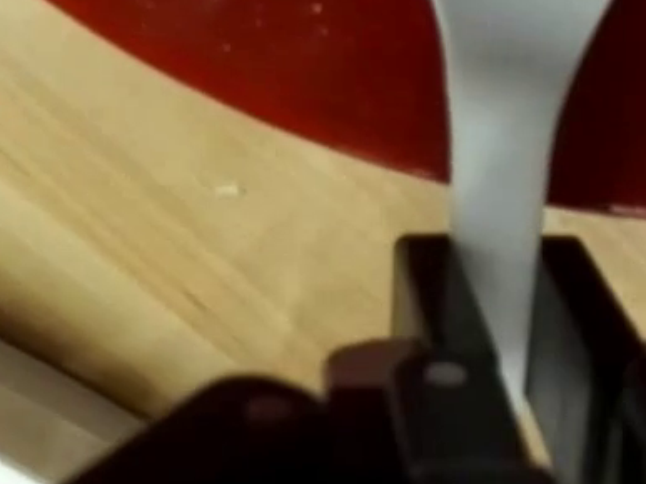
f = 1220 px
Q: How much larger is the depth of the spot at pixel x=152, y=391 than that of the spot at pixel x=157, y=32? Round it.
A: approximately 4 inches
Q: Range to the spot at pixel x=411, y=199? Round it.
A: approximately 9 inches
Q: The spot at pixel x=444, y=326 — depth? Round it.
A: approximately 6 inches
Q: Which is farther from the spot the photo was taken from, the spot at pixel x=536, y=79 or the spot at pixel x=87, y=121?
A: the spot at pixel x=87, y=121
